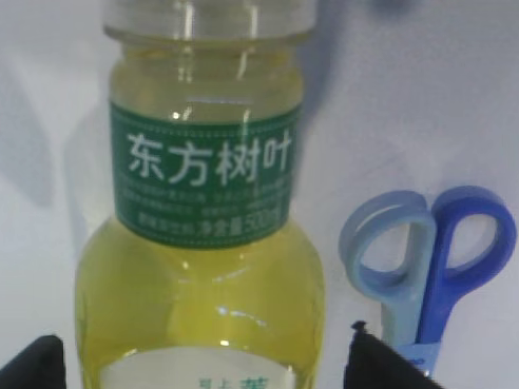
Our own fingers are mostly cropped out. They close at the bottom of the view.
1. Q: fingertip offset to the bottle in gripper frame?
left 1 mm / up 25 mm / back 5 mm
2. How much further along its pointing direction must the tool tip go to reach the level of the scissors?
around 52 mm
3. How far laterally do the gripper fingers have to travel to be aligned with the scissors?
right 70 mm
